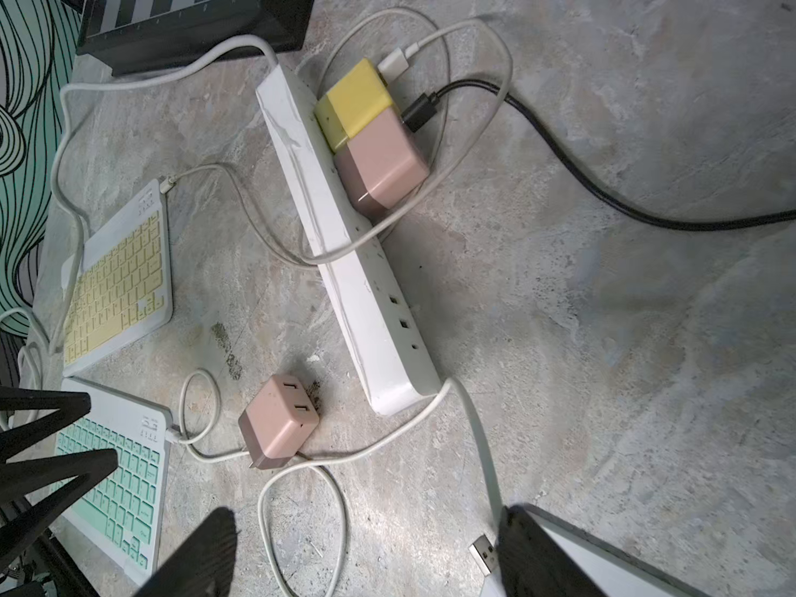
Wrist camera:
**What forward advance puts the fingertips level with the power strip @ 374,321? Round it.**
10 centimeters

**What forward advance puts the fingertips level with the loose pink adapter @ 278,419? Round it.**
12 centimeters

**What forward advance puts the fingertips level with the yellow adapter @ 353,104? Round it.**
19 centimeters

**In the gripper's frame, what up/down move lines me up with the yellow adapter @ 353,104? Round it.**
Up by 10 centimeters

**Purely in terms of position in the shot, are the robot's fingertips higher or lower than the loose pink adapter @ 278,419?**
Lower

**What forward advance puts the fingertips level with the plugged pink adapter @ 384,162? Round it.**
16 centimeters

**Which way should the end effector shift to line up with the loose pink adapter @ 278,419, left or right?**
Left

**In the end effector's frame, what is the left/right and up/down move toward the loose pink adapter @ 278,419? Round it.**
Left by 5 centimeters and down by 7 centimeters

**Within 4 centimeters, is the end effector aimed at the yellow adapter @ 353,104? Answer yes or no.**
No

